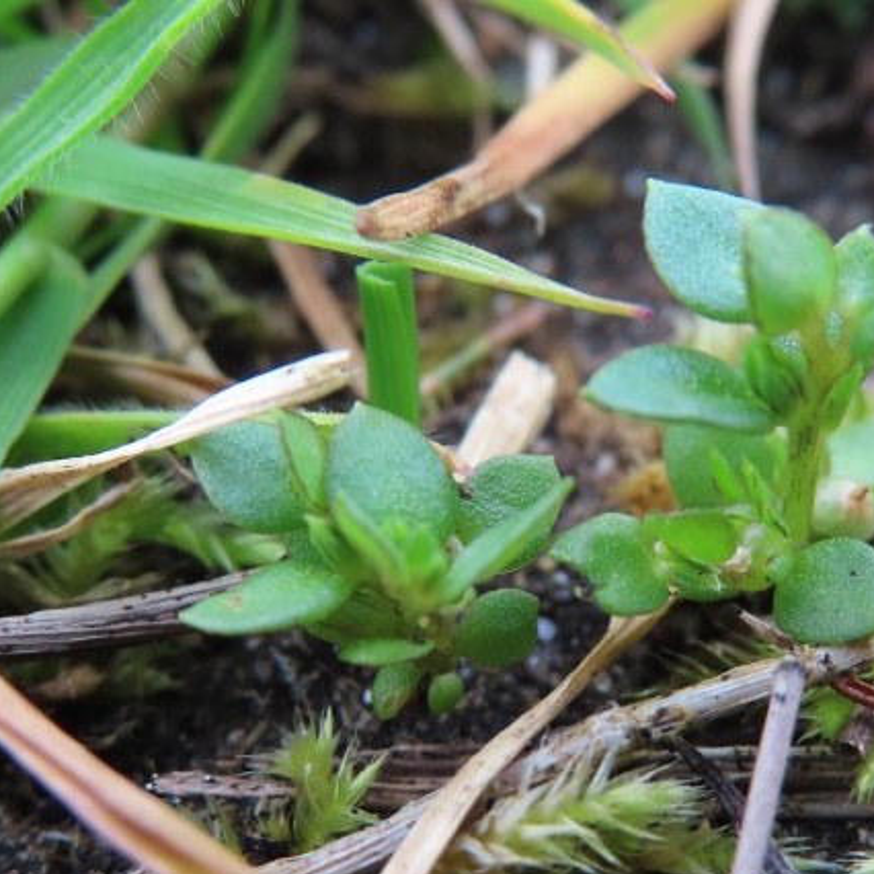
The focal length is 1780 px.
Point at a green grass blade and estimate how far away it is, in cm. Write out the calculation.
Pixel: (282, 216)
Edges: (60, 167), (639, 310)
Apparent span = √((639 - 60)² + (310 - 167)²) = 596 px
Physical span ≈ 1.7 cm
Distance = focal length × physical span / apparent span = 1780 × 1.7 / 596 = 5.1 cm
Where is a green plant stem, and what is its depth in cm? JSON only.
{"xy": [390, 339], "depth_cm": 4.9}
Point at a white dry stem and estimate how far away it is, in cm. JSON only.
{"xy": [189, 425], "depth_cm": 4.6}
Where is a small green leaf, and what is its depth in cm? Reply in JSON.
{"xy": [680, 390], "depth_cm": 4.2}
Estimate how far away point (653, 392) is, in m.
0.041
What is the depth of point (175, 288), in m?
0.063
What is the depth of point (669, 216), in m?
0.044
